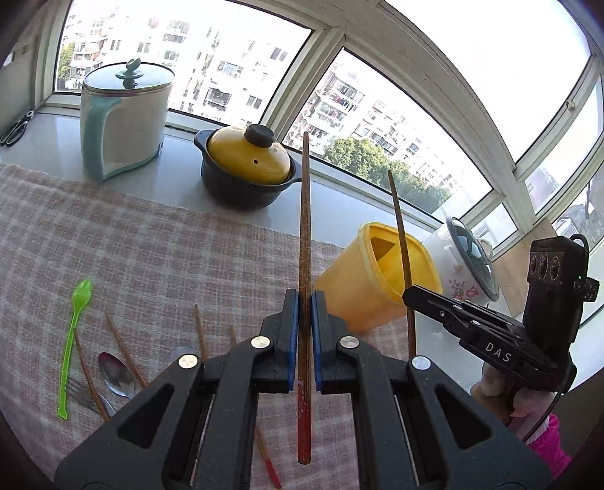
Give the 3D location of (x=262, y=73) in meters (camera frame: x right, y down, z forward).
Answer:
(-0.085, -0.345, 0.394)

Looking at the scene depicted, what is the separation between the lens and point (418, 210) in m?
0.786

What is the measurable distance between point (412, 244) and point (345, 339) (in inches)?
11.45

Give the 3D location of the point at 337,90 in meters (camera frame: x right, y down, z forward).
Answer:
(0.078, -0.329, 0.441)

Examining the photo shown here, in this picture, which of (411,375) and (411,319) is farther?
(411,319)

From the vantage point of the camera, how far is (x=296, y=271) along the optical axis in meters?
0.365

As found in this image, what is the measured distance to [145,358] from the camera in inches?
7.15

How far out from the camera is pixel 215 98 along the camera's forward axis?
1.389ft

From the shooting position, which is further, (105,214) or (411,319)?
(105,214)

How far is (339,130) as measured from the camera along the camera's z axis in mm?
528

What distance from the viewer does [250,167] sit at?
0.320 metres

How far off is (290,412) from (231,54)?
0.610m

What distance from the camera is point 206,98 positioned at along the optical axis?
41.9cm

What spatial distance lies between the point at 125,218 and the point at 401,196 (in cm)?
76.5

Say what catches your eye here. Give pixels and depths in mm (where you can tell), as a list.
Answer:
- fork (81, 392)
- green spoon (73, 331)
- open yellow bin (350, 287): 265 mm
- metal spoon (115, 374)
- red-tipped wooden chopstick (304, 211)
- checked cloth (169, 264): 262 mm

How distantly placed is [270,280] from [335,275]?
0.095 m

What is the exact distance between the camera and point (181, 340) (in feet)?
0.711

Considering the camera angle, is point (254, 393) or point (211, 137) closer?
point (254, 393)
